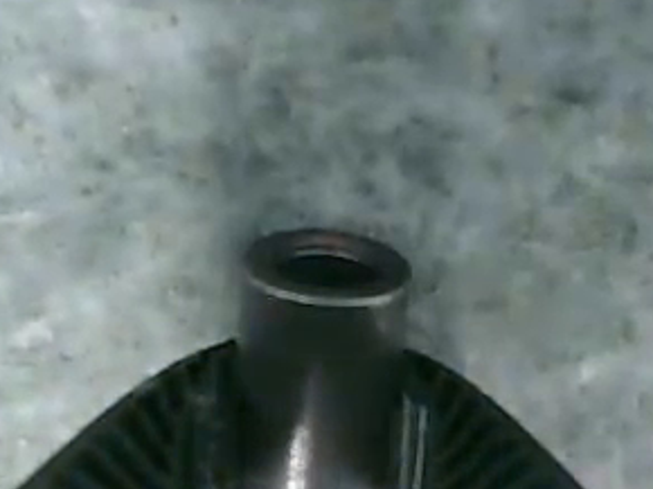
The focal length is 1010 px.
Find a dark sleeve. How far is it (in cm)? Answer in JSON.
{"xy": [320, 316], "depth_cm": 10.5}
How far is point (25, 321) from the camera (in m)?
0.128
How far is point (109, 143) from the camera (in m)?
0.117
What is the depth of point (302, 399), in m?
0.109
